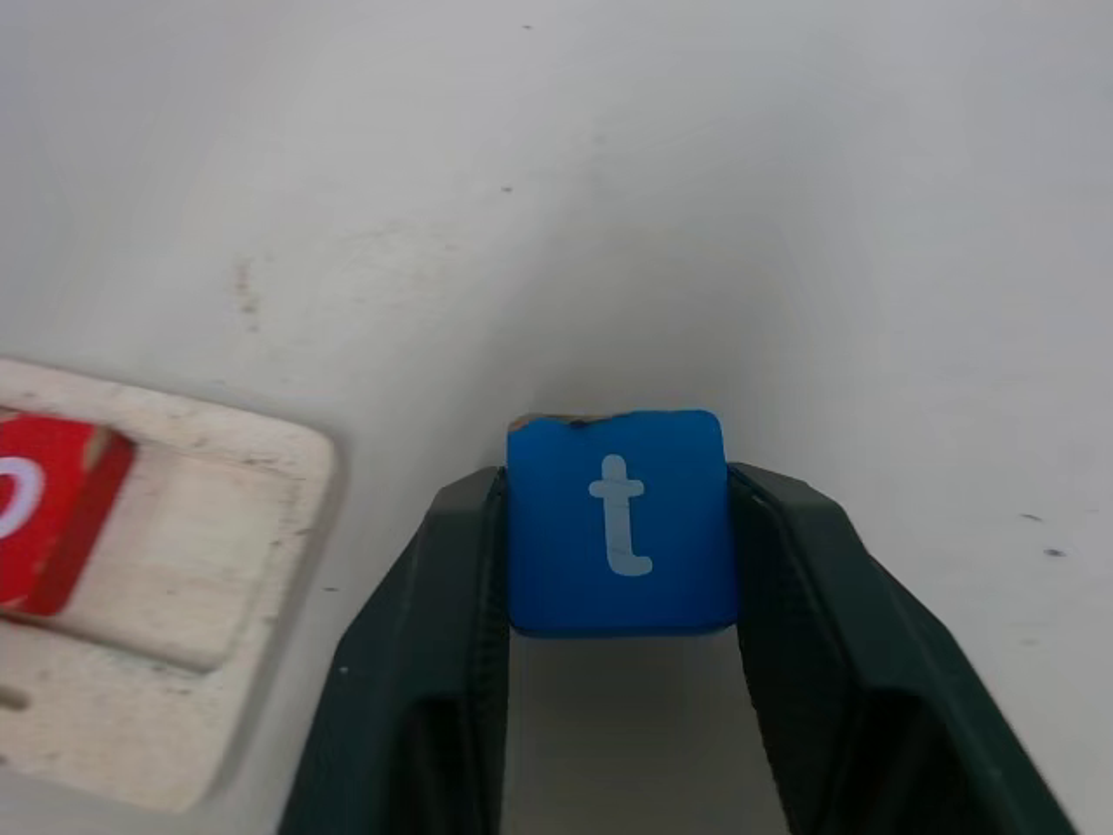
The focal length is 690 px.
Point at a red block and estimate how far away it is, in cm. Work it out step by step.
Position in the image: (63, 468)
Edges: (66, 420), (66, 601)
Size in pixels = 601 − 420 = 181 px
Real size ≈ 3.1 cm
Depth = focal length × real size ÷ size in pixels = 690 × 3.1 ÷ 181 = 11.8 cm
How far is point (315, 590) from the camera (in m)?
0.106
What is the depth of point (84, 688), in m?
0.101
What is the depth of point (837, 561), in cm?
6.9
